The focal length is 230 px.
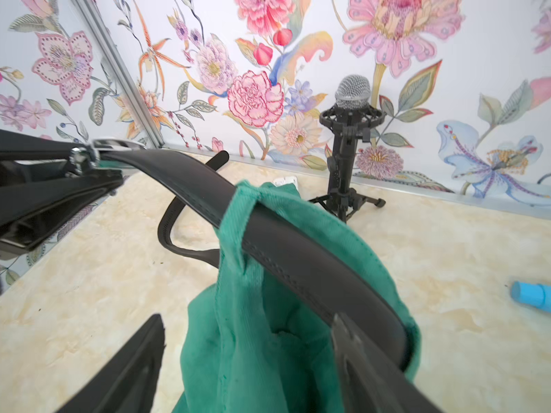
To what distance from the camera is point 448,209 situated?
469mm

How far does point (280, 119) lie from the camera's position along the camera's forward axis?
54.9 centimetres

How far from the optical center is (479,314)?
355 mm

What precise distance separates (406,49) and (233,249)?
0.429 meters

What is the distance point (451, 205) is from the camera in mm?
475

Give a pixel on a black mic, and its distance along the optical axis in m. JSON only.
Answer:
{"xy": [352, 93], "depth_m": 0.355}

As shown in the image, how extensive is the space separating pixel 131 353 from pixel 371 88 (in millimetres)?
487

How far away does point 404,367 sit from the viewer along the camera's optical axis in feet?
0.337

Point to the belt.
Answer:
(282, 246)

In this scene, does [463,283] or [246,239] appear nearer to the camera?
[246,239]

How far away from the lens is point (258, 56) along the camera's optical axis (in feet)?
1.542

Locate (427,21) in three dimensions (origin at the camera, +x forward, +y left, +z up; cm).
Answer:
(35.2, -21.5, 24.8)

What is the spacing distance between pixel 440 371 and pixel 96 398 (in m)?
0.388

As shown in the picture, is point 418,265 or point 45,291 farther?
point 45,291

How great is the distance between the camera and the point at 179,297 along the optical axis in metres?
0.412

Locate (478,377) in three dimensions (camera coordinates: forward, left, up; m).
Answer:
(0.313, -0.236, -0.189)

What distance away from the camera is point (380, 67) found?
40.9 centimetres

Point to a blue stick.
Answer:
[550,300]

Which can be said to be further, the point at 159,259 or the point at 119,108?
the point at 119,108

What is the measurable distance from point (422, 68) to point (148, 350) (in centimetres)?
48.5
